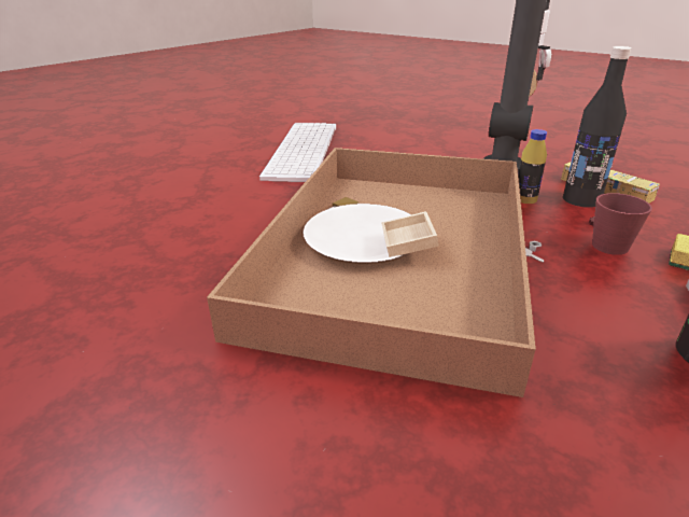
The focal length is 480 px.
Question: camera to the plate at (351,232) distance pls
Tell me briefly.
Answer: The estimated depth of the plate at (351,232) from the camera is 90.8 cm.

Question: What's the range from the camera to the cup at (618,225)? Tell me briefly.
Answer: In camera coordinates, the cup at (618,225) has a depth of 80.5 cm.

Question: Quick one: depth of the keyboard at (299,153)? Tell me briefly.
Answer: Along the camera's viewing axis, the keyboard at (299,153) is 125.6 cm out.

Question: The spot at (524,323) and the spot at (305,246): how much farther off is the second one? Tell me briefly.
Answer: With the spot at (524,323) set to zero depth, the spot at (305,246) sits at 28.6 cm.

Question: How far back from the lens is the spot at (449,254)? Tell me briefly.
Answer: The z-distance from the camera to the spot at (449,254) is 84.2 cm.

